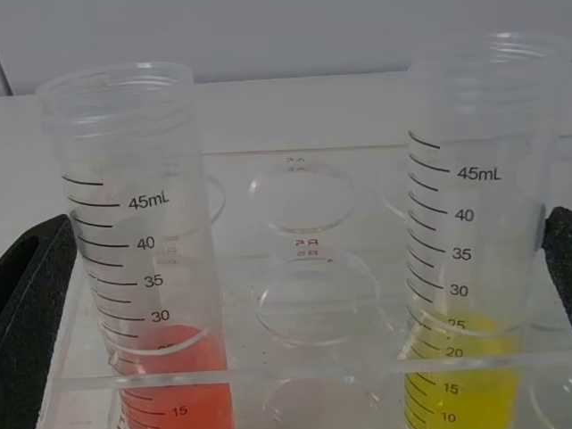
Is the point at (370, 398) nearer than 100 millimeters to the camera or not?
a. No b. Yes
a
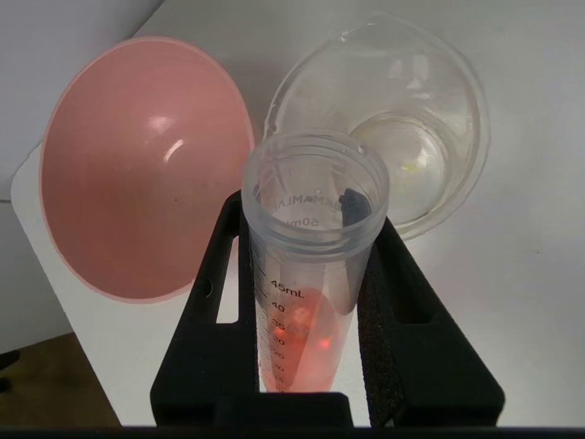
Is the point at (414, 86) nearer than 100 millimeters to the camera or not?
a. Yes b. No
b
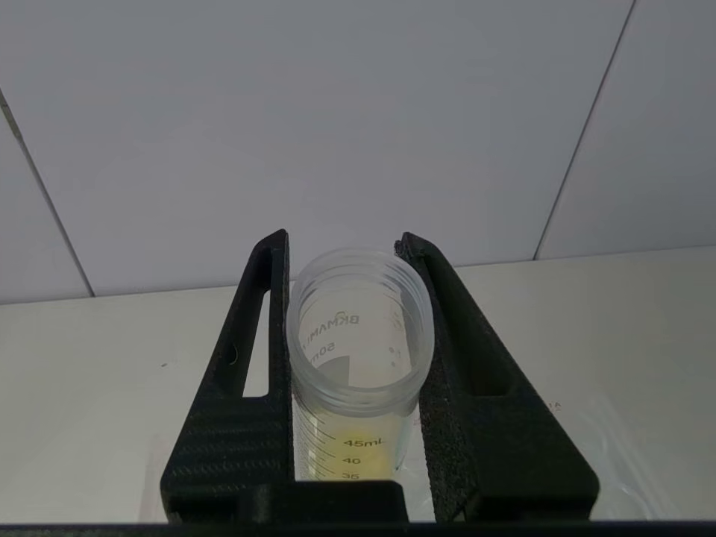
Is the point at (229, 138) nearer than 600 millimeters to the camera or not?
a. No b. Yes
b
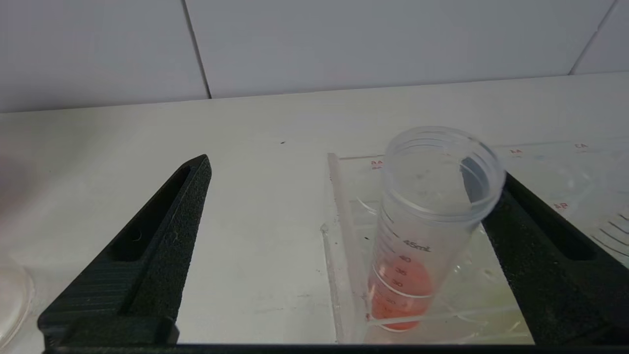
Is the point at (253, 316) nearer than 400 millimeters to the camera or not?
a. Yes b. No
a
